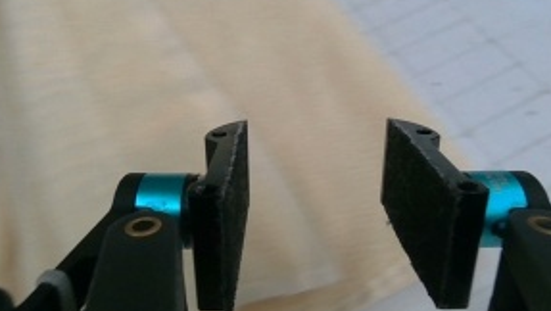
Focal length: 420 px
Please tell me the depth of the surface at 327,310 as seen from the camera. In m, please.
0.159 meters.
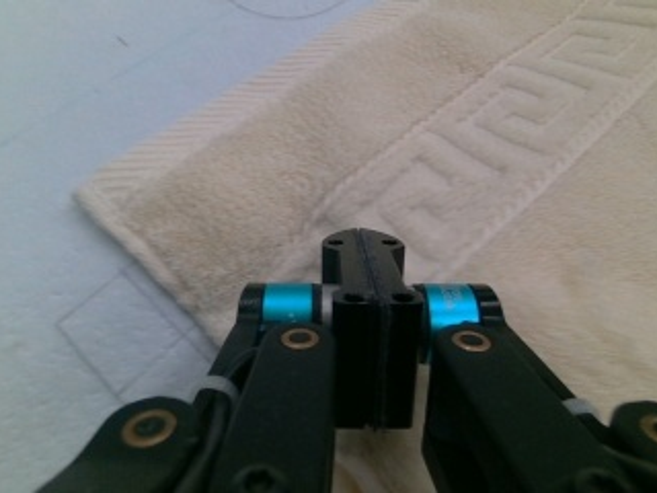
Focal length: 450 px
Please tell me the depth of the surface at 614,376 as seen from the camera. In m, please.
0.119 meters.
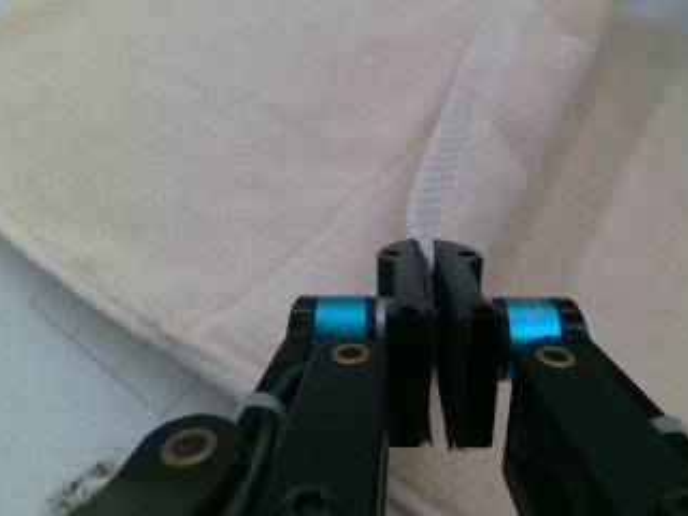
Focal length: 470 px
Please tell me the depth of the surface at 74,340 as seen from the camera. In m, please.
0.170 meters.
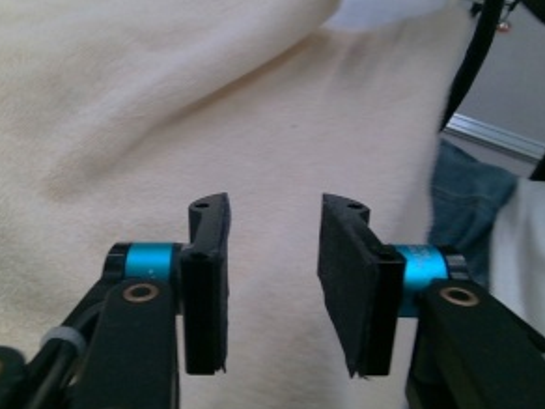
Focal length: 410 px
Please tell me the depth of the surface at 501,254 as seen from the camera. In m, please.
0.297 meters.
